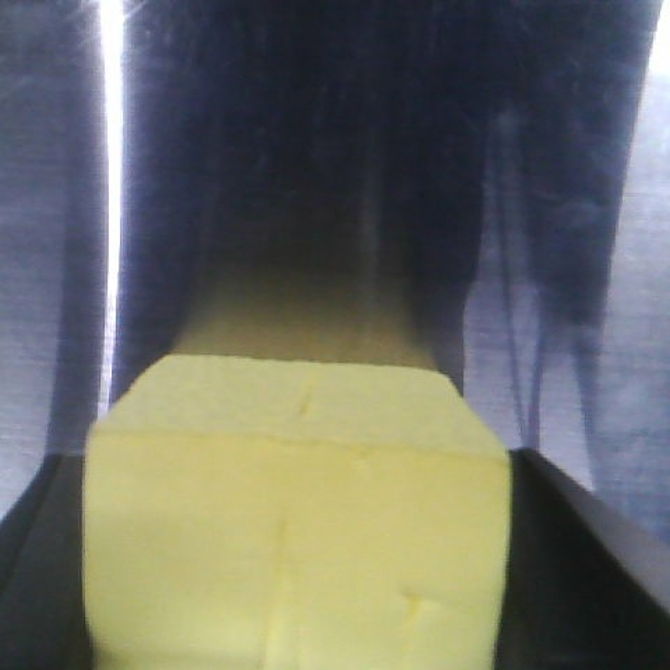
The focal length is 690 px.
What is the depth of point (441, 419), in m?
0.094
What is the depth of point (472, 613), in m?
0.081
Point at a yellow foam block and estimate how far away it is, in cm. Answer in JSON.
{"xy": [292, 515], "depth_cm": 7.9}
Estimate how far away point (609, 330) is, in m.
0.143
